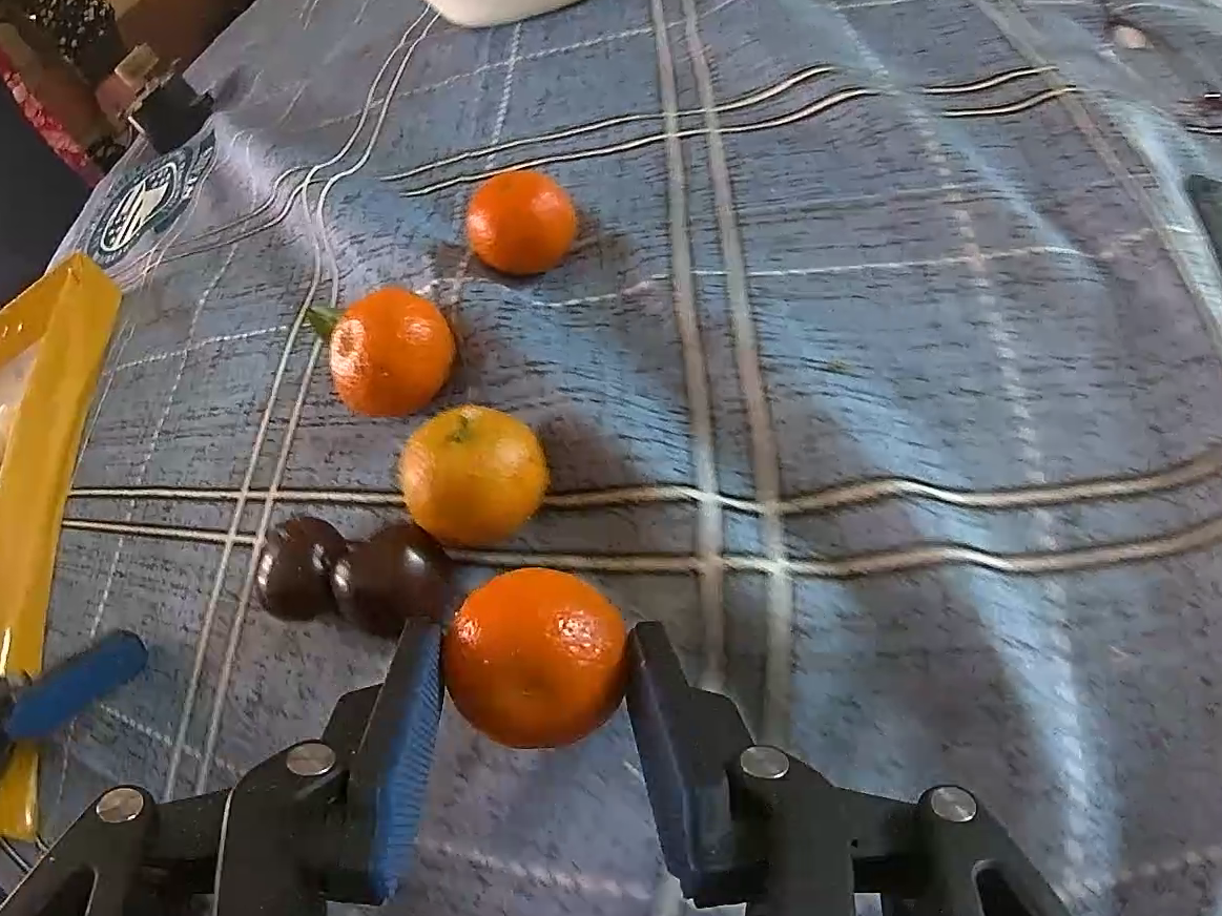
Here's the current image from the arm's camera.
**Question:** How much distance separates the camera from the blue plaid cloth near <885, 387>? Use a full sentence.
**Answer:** The estimated depth of the blue plaid cloth near <885, 387> from the camera is 5.4 in.

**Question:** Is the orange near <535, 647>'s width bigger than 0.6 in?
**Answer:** Yes

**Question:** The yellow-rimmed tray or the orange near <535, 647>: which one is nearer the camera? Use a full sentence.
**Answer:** Depth-wise, of the yellow-rimmed tray and the orange near <535, 647>, the nearer is the orange.

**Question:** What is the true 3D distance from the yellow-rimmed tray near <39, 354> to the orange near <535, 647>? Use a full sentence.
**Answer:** The straight-line distance between the yellow-rimmed tray near <39, 354> and the orange near <535, 647> is 11.9 in.

